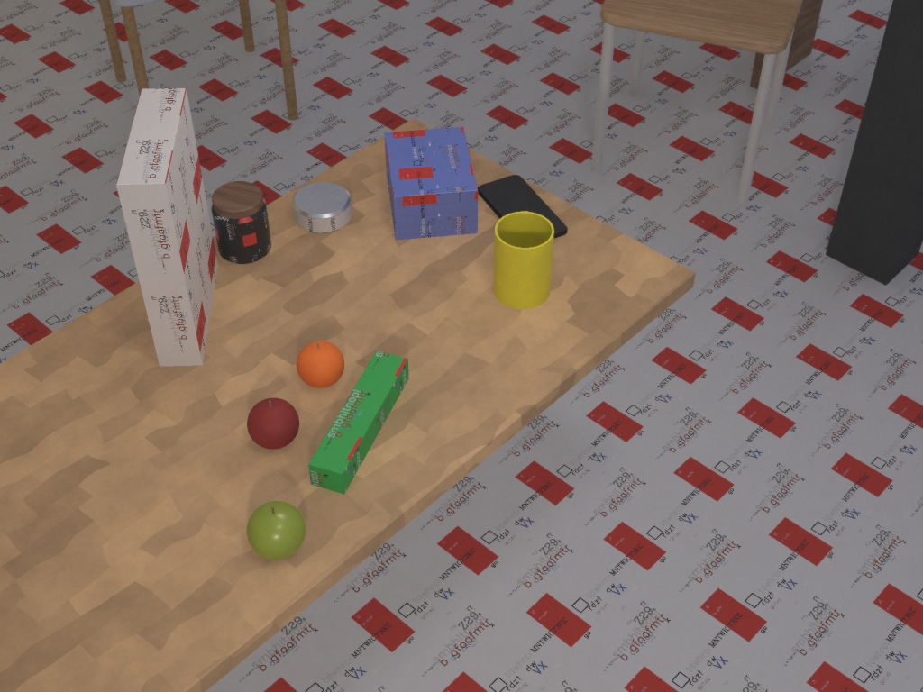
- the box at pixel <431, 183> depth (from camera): 5.8ft
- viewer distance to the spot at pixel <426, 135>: 6.1ft
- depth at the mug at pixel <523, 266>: 5.4ft
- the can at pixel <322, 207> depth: 5.9ft
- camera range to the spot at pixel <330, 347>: 5.2ft
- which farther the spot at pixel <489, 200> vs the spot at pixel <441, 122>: the spot at pixel <441, 122>
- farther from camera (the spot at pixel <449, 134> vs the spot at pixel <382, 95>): the spot at pixel <382, 95>
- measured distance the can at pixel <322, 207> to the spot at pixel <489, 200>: 0.8ft
